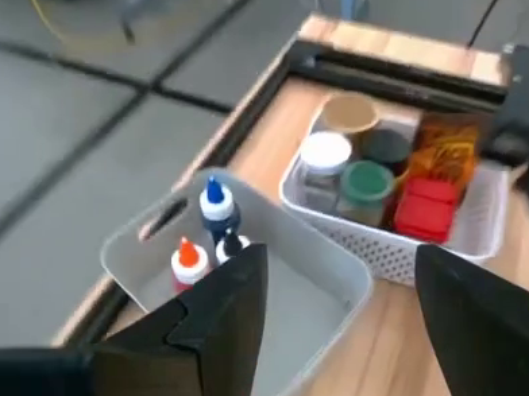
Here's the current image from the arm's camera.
- gripper tip distance to the red box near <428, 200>: 29.3 cm.
- fingertip-to-white slotted bin near <379, 247> lateral offset: 5.5 cm right.
- fingertips → the blue-capped bottle near <221, 213>: 26.6 cm.
